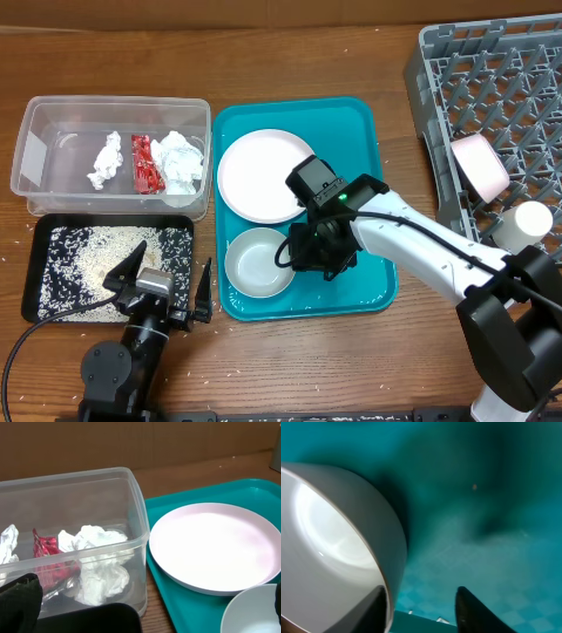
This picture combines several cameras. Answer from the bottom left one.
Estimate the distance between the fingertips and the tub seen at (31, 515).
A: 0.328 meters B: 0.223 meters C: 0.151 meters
A
